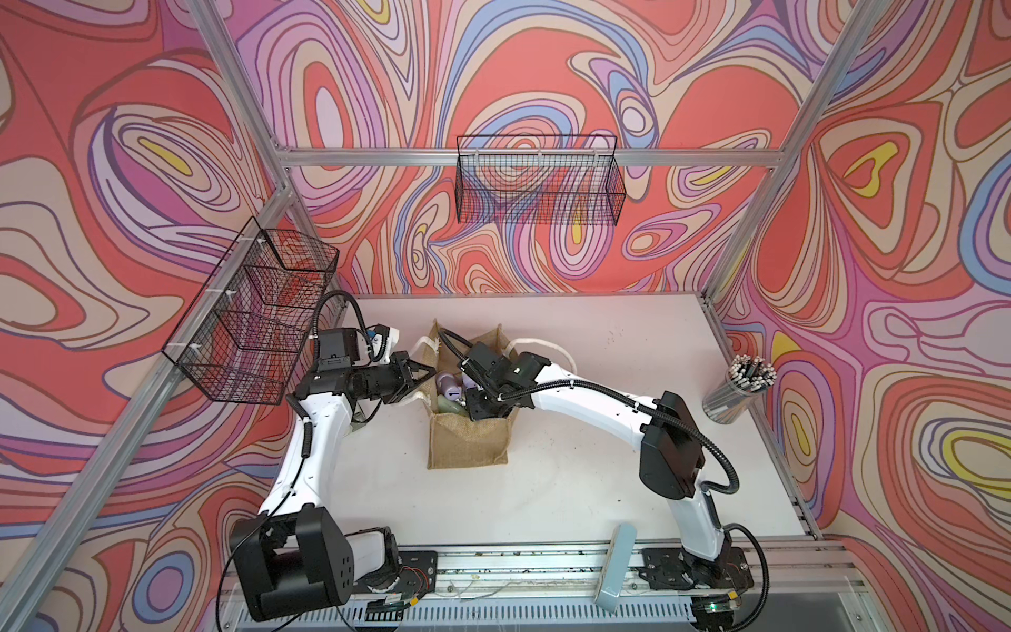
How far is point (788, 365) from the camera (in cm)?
92.1
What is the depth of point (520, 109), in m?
0.849
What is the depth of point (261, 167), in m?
0.881
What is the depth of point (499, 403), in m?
0.623
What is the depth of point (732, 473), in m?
0.438
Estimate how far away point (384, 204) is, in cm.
102.3
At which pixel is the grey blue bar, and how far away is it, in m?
(621, 553), 0.732 m
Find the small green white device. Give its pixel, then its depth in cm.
(353, 426), 92.2 cm
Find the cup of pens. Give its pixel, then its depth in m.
(746, 379), 0.823 m
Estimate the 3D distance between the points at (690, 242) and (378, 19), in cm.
92.4
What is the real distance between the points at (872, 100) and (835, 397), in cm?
56.2
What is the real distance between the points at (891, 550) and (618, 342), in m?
0.667
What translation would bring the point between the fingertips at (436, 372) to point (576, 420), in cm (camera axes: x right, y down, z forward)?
25.1, 5.2, -20.0
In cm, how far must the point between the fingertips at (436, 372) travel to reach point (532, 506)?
36.2
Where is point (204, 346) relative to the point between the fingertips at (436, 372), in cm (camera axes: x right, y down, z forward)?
-37.8, -5.7, -11.8
